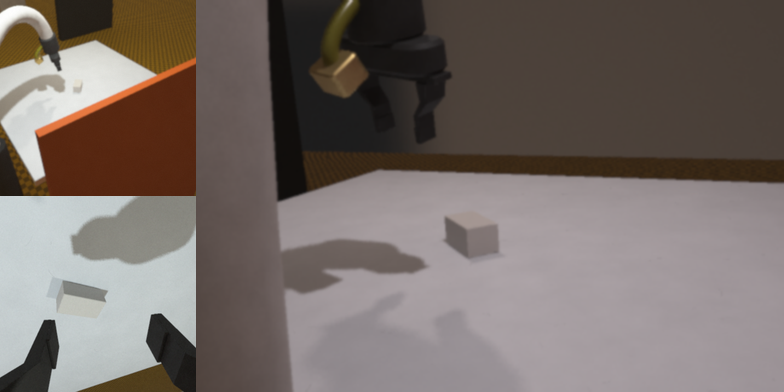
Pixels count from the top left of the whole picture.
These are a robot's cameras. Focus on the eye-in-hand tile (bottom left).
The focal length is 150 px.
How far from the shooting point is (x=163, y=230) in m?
0.206

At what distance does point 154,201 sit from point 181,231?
62 millimetres

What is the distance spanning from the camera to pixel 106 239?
0.192 m

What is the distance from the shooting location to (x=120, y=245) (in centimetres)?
20.3

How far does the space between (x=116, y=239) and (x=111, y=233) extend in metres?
0.010

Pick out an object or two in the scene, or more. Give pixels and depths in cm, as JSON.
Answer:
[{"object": "box", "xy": [79, 300], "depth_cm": 20.3}]

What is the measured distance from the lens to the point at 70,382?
0.443 meters

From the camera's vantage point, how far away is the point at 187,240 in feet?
0.736

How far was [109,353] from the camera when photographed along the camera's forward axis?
382mm

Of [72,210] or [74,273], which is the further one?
[74,273]

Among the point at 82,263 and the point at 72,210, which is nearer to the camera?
the point at 72,210

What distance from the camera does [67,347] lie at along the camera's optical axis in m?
0.324

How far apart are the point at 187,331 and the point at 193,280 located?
0.175 meters

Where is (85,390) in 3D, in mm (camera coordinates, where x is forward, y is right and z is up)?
(2357, -206, -1540)

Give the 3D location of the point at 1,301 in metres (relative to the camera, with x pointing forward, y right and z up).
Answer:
(0.209, -0.145, -0.011)

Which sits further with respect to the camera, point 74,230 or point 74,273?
point 74,273

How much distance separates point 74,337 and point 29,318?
4.13 inches

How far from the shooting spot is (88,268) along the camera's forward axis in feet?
0.696
